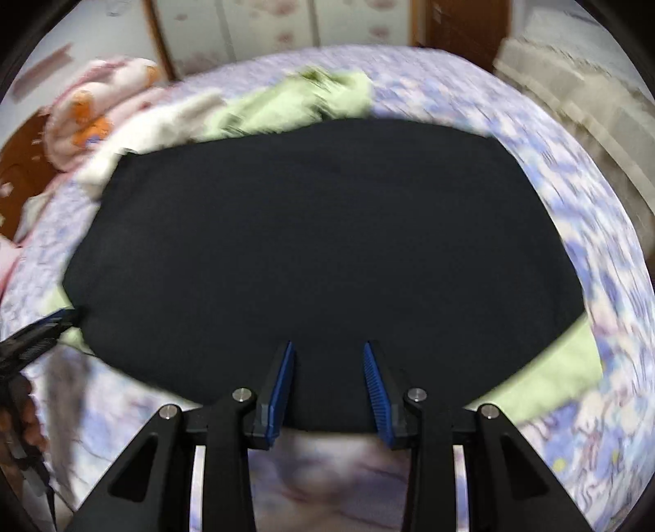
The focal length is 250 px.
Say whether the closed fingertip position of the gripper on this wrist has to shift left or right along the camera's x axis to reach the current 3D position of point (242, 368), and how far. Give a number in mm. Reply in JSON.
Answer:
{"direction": "left", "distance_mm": 51}

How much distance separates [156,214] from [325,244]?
18.7 centimetres

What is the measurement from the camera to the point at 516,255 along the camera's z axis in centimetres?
14.6

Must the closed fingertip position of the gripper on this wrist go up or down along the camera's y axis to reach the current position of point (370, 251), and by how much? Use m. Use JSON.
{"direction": "up", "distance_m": 0.057}

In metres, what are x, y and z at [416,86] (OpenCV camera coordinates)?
(0.177, -0.393, 0.370)

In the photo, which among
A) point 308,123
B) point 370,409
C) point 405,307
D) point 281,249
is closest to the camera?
point 370,409

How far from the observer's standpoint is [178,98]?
2.361 feet

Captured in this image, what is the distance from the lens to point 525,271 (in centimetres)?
13.9

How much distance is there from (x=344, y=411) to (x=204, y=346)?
9.4cm

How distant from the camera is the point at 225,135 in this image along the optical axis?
0.290 metres

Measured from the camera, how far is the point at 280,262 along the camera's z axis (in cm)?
16.7

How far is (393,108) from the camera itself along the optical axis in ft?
0.992

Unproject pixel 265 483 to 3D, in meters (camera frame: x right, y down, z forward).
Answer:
(-0.034, 0.109, 0.101)

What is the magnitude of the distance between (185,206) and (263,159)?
0.091 m

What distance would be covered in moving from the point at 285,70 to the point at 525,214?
2.680ft

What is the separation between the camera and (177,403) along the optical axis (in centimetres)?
13.1

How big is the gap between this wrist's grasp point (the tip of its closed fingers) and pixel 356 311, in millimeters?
29

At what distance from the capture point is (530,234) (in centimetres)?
15.2

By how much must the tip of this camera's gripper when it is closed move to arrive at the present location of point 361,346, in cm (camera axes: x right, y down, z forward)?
(1.7, -0.1, 0.5)

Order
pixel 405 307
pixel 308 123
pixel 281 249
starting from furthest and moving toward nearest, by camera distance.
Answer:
pixel 308 123 → pixel 281 249 → pixel 405 307

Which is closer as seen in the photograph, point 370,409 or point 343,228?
point 370,409

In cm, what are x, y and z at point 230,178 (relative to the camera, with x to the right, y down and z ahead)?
(-9.6, -10.2, 21.9)

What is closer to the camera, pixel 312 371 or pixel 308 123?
pixel 312 371

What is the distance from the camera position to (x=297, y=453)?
111 mm

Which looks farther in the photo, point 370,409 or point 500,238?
point 500,238

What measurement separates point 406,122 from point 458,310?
0.216m

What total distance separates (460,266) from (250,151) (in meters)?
0.232
